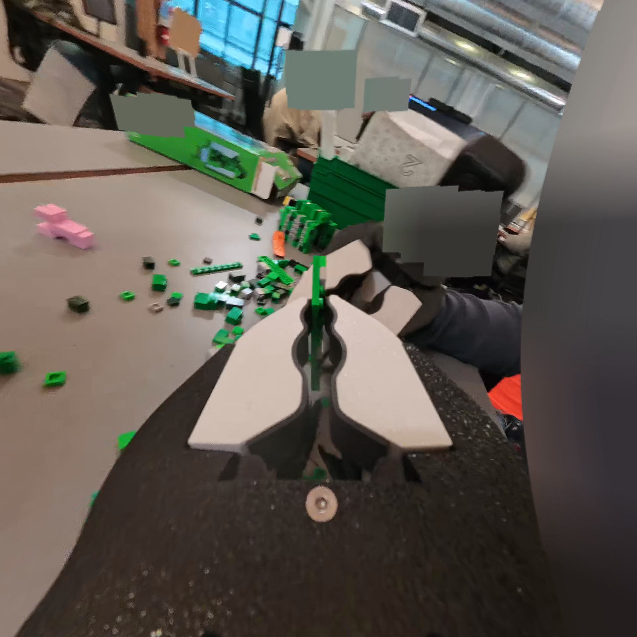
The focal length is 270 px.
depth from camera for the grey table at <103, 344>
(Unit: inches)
about 7.2 in
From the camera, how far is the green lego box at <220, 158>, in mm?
about 532 mm
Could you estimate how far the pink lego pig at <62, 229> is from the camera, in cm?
about 23.6 cm
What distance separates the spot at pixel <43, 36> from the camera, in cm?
about 188.0 cm
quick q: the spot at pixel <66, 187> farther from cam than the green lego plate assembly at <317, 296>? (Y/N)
Y
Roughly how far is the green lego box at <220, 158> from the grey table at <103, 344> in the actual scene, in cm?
about 48.6 cm
